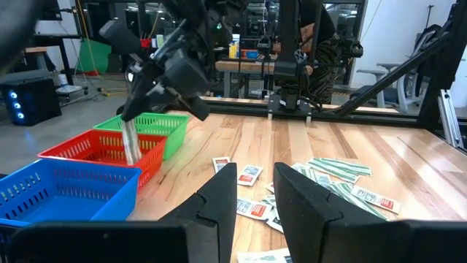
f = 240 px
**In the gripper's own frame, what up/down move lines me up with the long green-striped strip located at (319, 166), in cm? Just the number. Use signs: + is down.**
14.9

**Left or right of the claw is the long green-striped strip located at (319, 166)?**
right

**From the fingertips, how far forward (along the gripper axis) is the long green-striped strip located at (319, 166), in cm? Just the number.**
29.0

